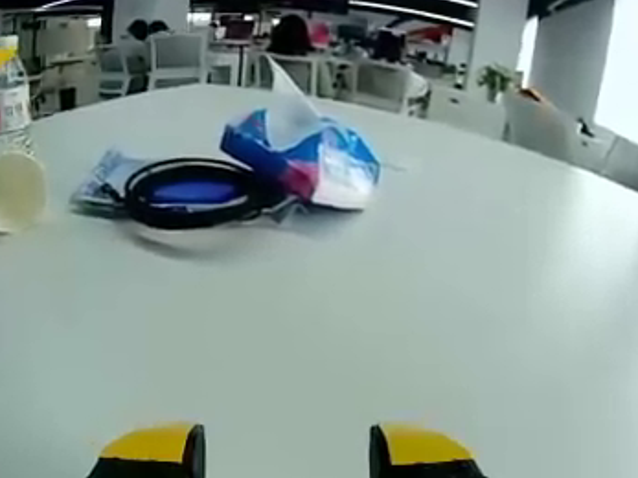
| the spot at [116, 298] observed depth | 225 mm |
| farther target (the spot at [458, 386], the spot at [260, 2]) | the spot at [260, 2] |
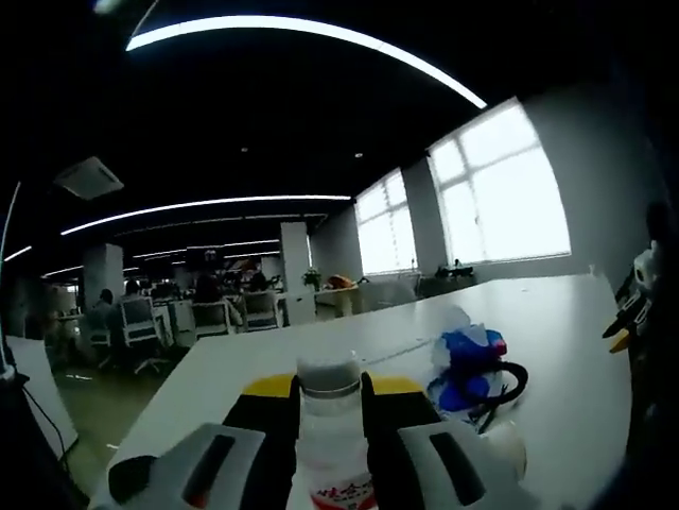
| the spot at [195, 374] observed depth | 471 mm |
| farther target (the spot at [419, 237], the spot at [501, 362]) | the spot at [419, 237] |
